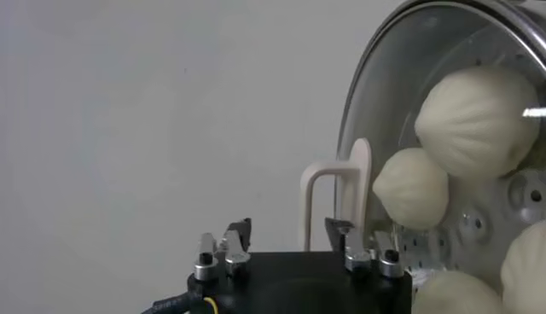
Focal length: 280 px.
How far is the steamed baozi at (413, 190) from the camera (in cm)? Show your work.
True span ≈ 6.8 cm
Edge pixels: (386, 163), (441, 218)
Span in pixels = √((441 − 386)² + (218 − 163)²) = 78 px
Distance from the camera = focal length × true span / span in pixels = 280 × 6.8 / 78 = 24.4 cm
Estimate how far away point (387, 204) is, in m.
0.268
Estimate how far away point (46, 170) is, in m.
0.515
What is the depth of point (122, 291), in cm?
56.4
